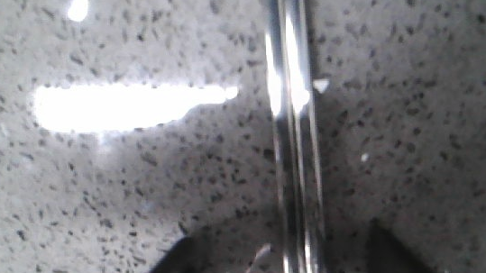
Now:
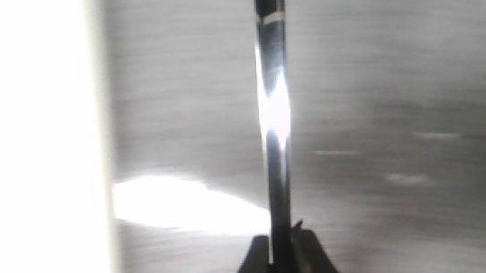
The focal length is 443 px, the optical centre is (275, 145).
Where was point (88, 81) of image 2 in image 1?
out of view
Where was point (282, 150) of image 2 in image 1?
moved
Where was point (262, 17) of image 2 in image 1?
moved
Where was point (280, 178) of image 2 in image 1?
moved
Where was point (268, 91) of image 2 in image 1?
moved
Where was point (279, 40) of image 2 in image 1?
moved
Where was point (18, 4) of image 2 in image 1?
out of view
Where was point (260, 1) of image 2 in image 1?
moved
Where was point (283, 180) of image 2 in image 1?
moved
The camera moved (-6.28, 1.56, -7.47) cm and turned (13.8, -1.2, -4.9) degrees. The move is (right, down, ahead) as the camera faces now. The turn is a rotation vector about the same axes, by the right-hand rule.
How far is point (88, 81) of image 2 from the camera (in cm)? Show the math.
In image 1: out of view, so can't triangulate
Depth ~ 18.8 cm
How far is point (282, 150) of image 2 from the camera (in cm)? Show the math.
In image 1: it moved, so can't triangulate
Depth ~ 10.1 cm
